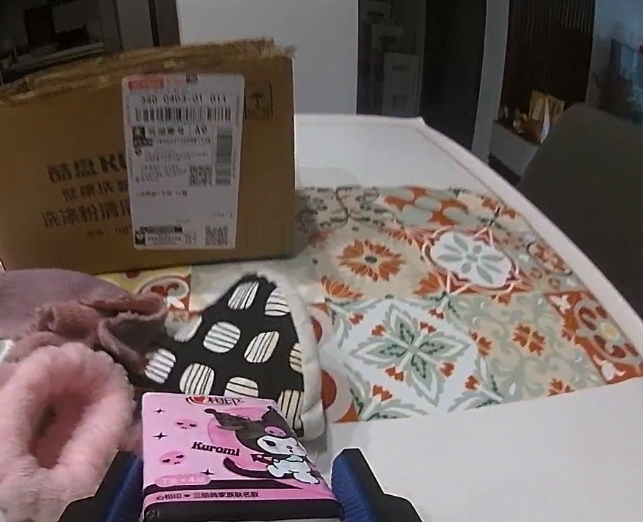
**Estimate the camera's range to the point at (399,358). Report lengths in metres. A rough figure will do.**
0.25m

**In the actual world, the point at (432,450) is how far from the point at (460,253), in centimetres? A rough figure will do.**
20cm

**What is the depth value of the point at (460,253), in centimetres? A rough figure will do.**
36cm

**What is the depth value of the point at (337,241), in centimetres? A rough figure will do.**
36cm

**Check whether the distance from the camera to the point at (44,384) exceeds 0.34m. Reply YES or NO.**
NO

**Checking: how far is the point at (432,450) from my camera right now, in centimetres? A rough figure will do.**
20cm

